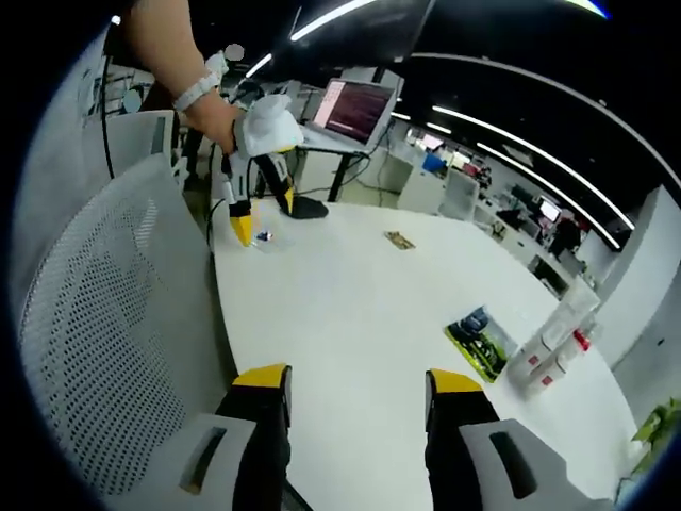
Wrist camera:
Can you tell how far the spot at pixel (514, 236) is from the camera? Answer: The spot at pixel (514, 236) sits about 74.2 inches away.
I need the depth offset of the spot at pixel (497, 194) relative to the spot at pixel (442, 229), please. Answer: Looks like 156.9 inches.
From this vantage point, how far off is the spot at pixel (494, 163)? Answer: I'd estimate 179.5 inches.
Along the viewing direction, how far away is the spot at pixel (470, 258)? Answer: Maybe 24.0 inches.
